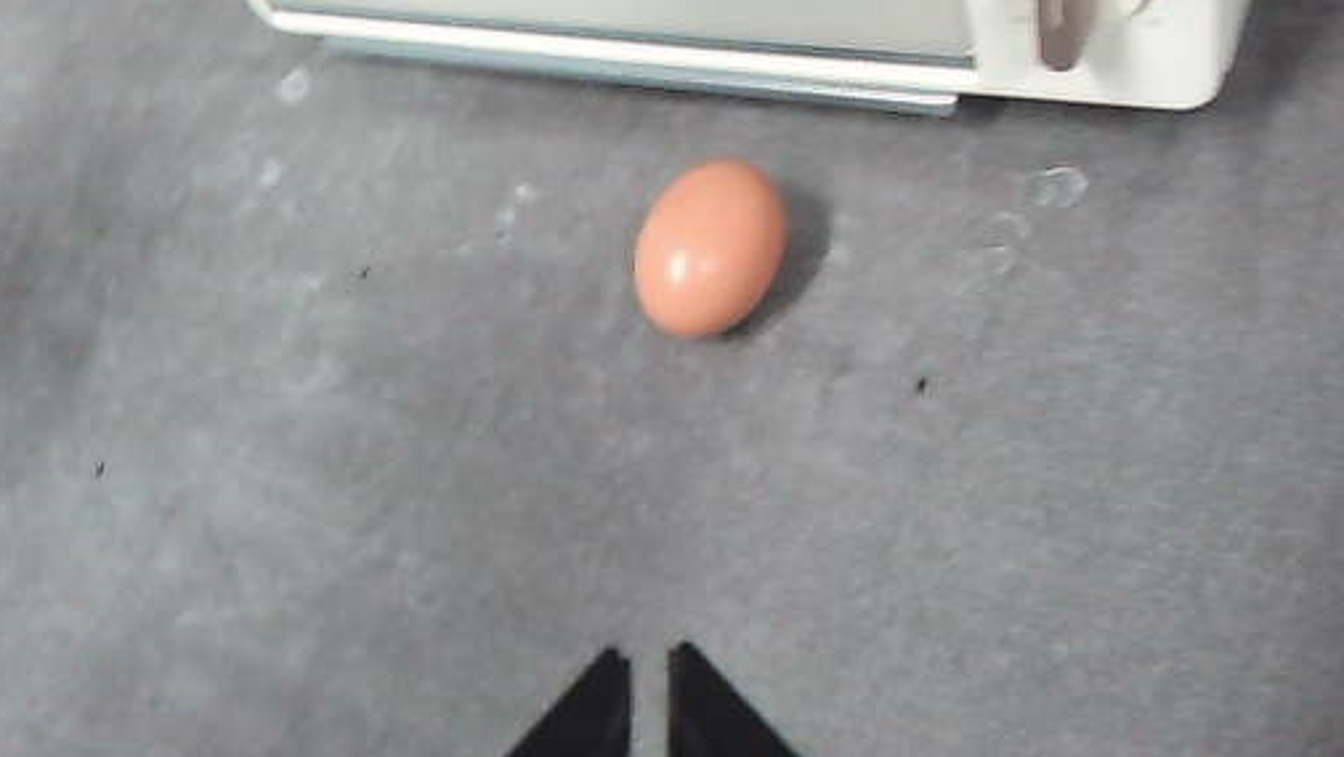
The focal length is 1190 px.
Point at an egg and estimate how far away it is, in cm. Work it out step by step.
Pixel: (713, 237)
Opposite edges: (711, 163), (711, 333)
Apparent size = 333 - 163 = 170 px
Actual size ≈ 5.4 cm
Depth = focal length * actual size / apparent size = 1190 * 5.4 / 170 = 37.8 cm
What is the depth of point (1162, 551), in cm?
30.2
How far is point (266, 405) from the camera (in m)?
0.436
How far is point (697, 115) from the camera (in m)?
0.429
